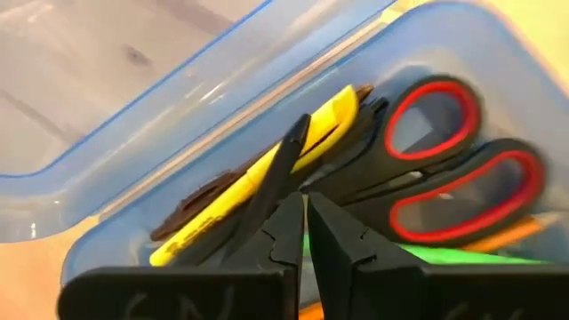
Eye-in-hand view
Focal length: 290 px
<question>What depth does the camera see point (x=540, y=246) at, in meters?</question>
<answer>0.131 meters</answer>
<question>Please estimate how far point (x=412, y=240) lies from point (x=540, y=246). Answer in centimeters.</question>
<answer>5.7 centimeters</answer>
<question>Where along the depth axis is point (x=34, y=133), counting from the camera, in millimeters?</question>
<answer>198 millimeters</answer>
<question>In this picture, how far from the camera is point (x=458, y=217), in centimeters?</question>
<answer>13.8 centimeters</answer>
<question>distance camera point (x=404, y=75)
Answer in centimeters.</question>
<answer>14.9 centimeters</answer>
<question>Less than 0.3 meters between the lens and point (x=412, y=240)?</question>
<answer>yes</answer>
